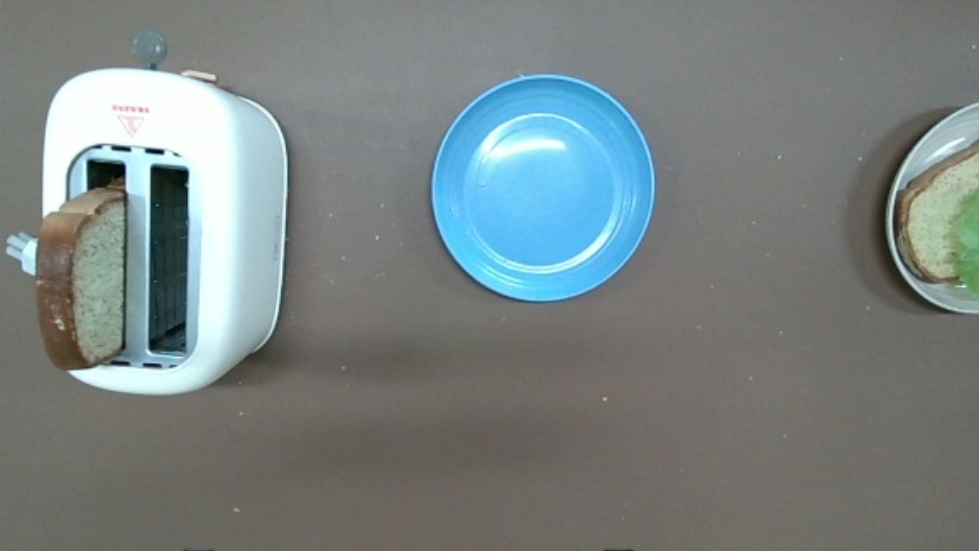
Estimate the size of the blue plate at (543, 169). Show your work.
Actual size: about 19.8 cm
Edge pixels: (543, 75), (543, 300)
Size in the image = 300 - 75 = 225 px
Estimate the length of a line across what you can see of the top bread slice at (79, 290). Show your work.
Actual size: about 10.5 cm
Edge pixels: (79, 367), (81, 195)
Size in the image = sqrt((81 - 79)^2 + (367 - 195)^2) = 172 px
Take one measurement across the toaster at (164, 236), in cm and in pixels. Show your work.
Actual size: about 21.7 cm
Edge pixels: (164, 71), (164, 392)
Size in the image = 392 - 71 = 321 px
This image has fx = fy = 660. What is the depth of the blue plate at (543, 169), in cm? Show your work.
Distance = focal length * actual size / size in the image = 660 * 19.8 / 225 = 58.1 cm
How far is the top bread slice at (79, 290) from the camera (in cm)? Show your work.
Distance = focal length * actual size / size in the image = 660 * 10.5 / 172 = 40.3 cm
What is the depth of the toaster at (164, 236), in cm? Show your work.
Distance = focal length * actual size / size in the image = 660 * 21.7 / 321 = 44.6 cm
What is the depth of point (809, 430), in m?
0.664
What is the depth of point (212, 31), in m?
0.568
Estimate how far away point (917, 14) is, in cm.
59.1
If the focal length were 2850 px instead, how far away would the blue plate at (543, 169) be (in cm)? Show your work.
Distance = focal length * actual size / size in the image = 2850 * 19.8 / 225 = 250.8 cm
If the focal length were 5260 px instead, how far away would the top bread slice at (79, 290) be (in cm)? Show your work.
Distance = focal length * actual size / size in the image = 5260 * 10.5 / 172 = 321.1 cm
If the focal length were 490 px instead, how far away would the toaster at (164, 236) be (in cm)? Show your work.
Distance = focal length * actual size / size in the image = 490 * 21.7 / 321 = 33.1 cm
